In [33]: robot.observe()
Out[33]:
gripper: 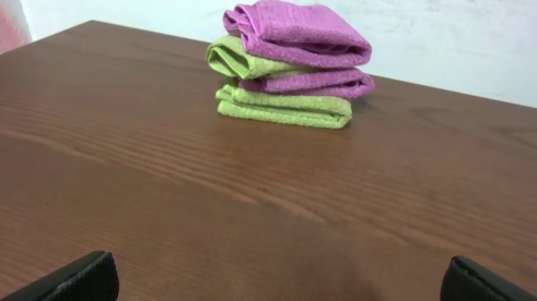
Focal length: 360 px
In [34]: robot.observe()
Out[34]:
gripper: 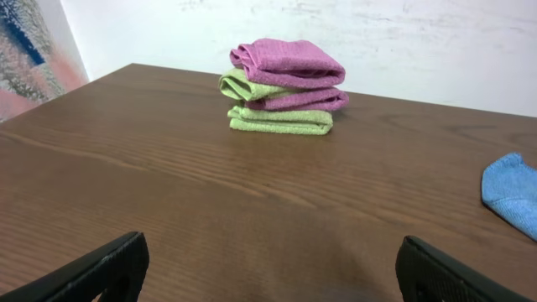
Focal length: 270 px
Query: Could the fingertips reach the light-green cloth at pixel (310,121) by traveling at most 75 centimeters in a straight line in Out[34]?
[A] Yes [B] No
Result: A
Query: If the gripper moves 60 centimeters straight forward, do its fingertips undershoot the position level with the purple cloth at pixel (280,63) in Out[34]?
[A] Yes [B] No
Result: B
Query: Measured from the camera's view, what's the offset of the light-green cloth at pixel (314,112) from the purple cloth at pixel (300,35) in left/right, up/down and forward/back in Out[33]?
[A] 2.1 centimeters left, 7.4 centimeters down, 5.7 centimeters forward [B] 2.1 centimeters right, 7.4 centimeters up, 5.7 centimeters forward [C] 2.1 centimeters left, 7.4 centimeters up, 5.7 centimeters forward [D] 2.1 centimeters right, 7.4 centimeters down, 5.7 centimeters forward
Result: D
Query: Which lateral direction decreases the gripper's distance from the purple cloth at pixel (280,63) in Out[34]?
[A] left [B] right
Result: B
